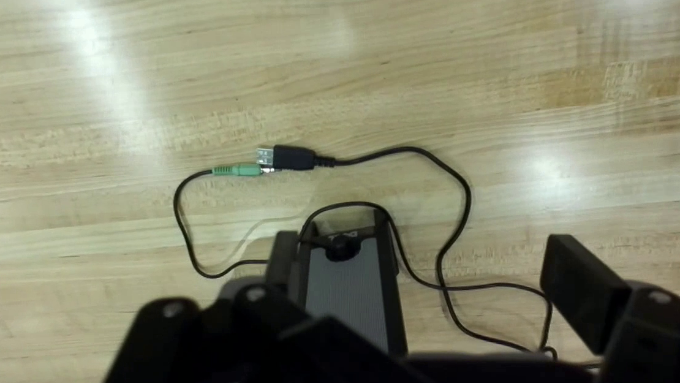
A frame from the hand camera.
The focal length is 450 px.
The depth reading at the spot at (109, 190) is 34.8 centimeters.
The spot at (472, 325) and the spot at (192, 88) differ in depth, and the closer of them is the spot at (192, 88).
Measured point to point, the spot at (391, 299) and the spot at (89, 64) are 25.9 centimeters apart.
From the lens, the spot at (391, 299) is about 26.0 centimeters away.
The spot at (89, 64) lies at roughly 31.3 centimeters from the camera.
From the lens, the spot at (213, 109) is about 32.1 centimeters away.
